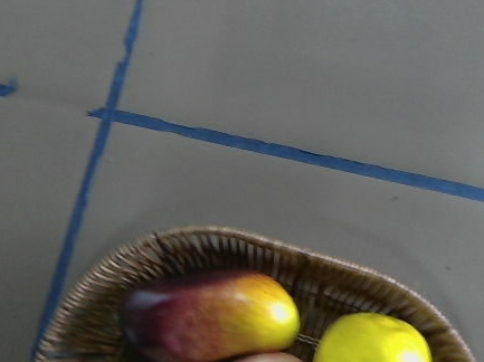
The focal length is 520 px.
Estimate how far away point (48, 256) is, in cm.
41.4
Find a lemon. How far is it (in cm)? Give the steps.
Location: (367, 346)
Opposite edges: (318, 346), (428, 346)
Size in the image = 428 − 318 = 110 px
Real size ≈ 7.1 cm
Distance = focal length × real size ÷ size in the image = 520 × 7.1 ÷ 110 = 33.6 cm
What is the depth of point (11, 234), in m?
0.42
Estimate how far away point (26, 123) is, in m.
0.43
